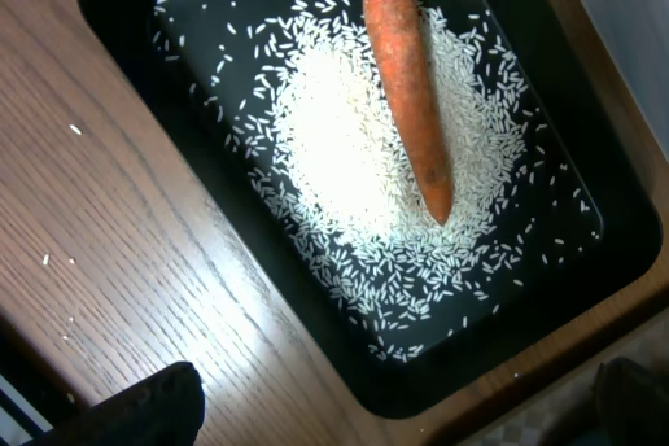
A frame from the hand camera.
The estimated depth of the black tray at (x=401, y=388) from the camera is 9.9 inches.
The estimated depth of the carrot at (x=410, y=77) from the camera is 8.4 inches.
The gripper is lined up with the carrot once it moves 0.3 inches to the right and 2.0 inches up.
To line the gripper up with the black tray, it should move 0.1 inches to the right and 4.8 inches down.
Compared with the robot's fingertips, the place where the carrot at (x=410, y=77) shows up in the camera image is higher.
